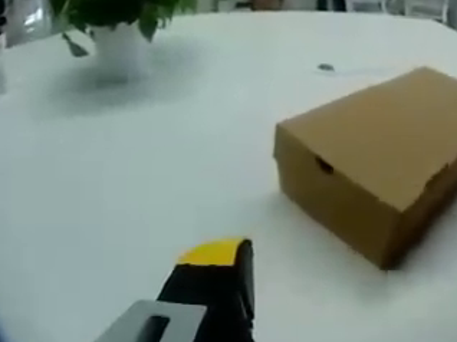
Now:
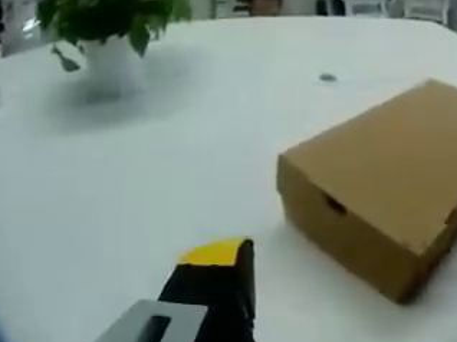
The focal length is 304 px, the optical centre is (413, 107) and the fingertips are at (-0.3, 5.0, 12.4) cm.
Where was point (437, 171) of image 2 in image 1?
[422, 142]
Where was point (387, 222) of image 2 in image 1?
[372, 181]
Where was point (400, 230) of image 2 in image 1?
[382, 189]
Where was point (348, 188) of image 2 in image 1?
[339, 154]
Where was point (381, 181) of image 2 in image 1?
[369, 148]
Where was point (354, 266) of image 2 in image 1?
[342, 233]
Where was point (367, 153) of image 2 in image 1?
[358, 124]
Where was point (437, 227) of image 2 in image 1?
[419, 189]
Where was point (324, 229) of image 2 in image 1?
[315, 195]
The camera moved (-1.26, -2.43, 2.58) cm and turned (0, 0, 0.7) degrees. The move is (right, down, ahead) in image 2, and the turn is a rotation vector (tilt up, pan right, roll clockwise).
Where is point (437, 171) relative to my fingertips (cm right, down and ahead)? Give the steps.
Same point in image 1: (422, 142)
Lens distortion: small
Without the rotation = (422, 142) rotated by (0, 0, -0.7) degrees = (422, 142)
Parallax in y = 142 - 171 = -29 px
Pixels from centre = 142 - 107 = 35 px
Depth = (focal length × move down - pixels from centre × move ahead) / parallax = (304 × (-2.43) - 35 × 2.58) / (-29) = (-738.72 - 90.3) / (-29) = -829.02 / (-29) = 28.6 cm
Right of the camera = (x - centre x) × depth / focal length = (437 - 413) × 28.6 / 304 = 2.3 cm
Down from the camera = (y - centre y) × depth / focal length = (171 - 107) × 28.6 / 304 = 6.0 cm
Offset = (right, down, depth) - fingertips = (2.3, 6.0, 28.6) - (-0.3, 5.0, 12.4) = (2.6, 1.0, 16.2) cm
Between the fingers? no
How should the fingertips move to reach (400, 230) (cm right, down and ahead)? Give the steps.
Same point in image 1: (382, 189)
Lens distortion: too large to triangulate
Estimated depth ≈ 21.2 cm
Right of the camera ≈ -1.0 cm
Down from the camera ≈ 9.1 cm
Offset = (right, down, depth) - fingertips = (-1.0, 9.1, 21.2) - (-0.3, 5.0, 12.4) = (-0.7, 4.1, 8.8) cm
Between the fingers? no
